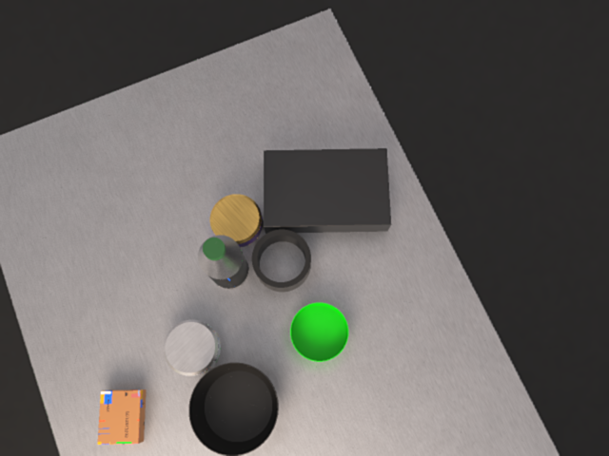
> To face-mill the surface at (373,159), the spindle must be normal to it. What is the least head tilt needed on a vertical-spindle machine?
0°
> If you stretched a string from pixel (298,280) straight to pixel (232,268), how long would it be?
12.5 centimetres
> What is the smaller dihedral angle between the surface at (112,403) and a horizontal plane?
0°
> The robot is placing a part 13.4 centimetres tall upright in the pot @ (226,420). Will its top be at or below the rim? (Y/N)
N
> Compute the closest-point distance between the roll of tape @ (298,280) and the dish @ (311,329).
3.6 centimetres
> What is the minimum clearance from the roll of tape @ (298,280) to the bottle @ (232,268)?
0.9 centimetres
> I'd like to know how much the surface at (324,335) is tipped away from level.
0°
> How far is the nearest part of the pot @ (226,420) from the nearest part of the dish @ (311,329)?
5.9 centimetres
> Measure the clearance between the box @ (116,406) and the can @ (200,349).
5.4 centimetres
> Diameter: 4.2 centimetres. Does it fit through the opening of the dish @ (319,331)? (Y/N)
Y
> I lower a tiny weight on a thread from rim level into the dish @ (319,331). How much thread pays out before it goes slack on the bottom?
2.8 centimetres
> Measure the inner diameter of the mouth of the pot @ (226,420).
12.8 centimetres
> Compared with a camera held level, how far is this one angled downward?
76°
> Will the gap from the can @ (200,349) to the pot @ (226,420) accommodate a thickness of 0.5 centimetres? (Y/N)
Y
